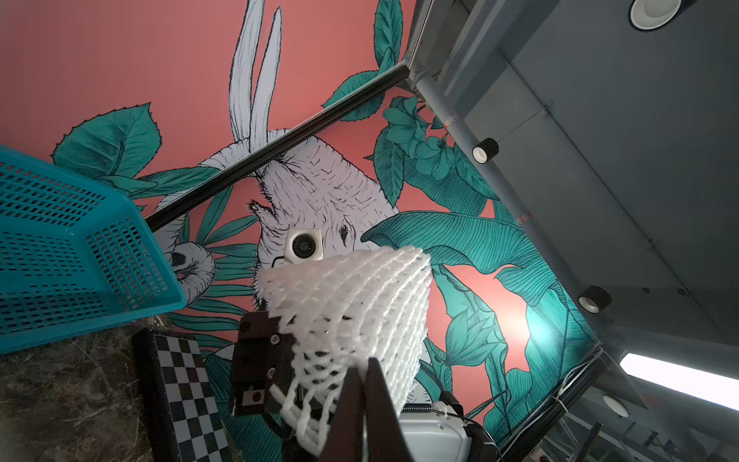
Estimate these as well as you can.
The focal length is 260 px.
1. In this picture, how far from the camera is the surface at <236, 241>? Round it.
about 74cm
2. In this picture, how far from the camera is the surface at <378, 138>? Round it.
about 84cm
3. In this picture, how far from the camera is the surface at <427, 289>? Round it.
about 13cm
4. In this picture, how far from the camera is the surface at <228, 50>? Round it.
about 48cm
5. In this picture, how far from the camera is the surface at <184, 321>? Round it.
about 69cm
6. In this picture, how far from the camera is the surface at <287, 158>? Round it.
about 81cm
